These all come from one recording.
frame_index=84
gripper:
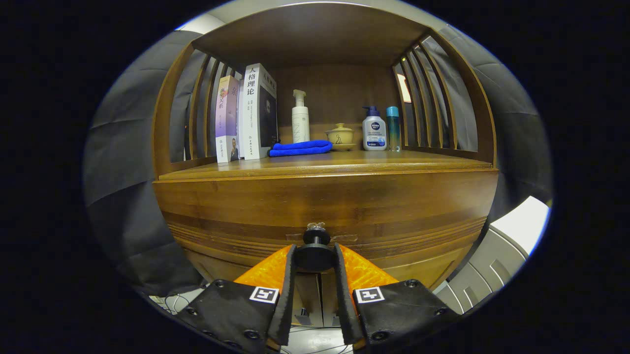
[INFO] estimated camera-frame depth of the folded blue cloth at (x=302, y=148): 0.336 metres
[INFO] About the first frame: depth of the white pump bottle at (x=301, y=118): 0.367 metres
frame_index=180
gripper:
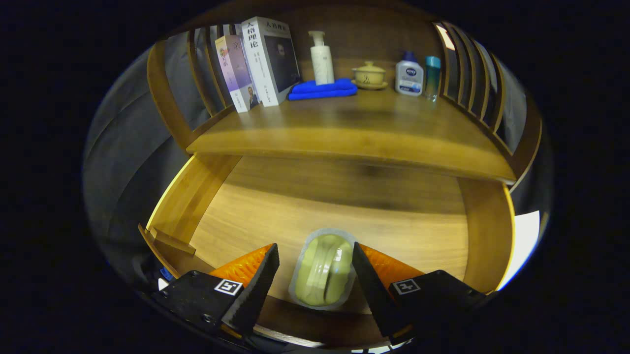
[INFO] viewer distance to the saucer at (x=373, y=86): 0.275 metres
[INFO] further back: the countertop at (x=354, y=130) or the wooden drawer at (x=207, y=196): the wooden drawer
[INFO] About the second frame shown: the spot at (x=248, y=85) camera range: 0.253 metres
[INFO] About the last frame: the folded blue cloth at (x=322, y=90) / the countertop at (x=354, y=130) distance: 0.163 metres
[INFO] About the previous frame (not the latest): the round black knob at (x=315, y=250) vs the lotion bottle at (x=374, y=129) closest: the round black knob
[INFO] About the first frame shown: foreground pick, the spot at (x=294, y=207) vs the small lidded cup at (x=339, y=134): the spot at (x=294, y=207)
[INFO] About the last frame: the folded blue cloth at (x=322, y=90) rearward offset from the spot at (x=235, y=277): 0.185 metres
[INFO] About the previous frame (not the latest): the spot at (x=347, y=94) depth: 0.434 metres
